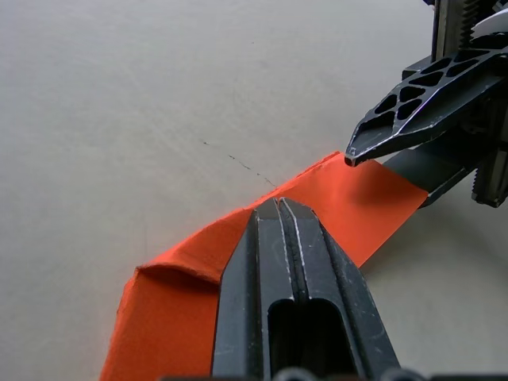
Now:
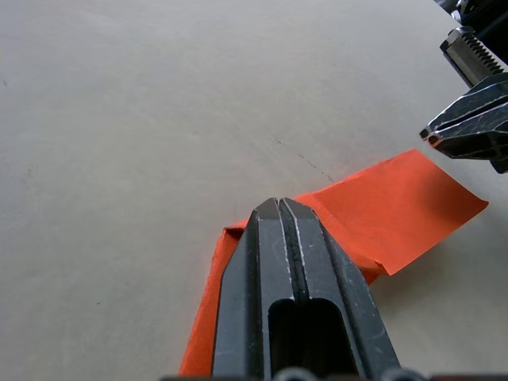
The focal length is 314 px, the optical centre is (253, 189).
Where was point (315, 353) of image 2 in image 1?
on the gripper
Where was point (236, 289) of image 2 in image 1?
on the gripper
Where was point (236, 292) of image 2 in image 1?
on the gripper
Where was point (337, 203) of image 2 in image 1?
hidden
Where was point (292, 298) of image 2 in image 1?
on the gripper
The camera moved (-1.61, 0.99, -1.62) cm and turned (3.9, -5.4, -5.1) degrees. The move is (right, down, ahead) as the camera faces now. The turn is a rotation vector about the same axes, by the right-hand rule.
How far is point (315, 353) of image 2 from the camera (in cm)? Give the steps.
Same point in image 1: it moves with the camera, so can't triangulate
Depth by eye ≈ 6.0 cm
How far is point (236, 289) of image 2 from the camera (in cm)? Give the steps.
Same point in image 1: it moves with the camera, so can't triangulate
Depth by eye ≈ 6.3 cm
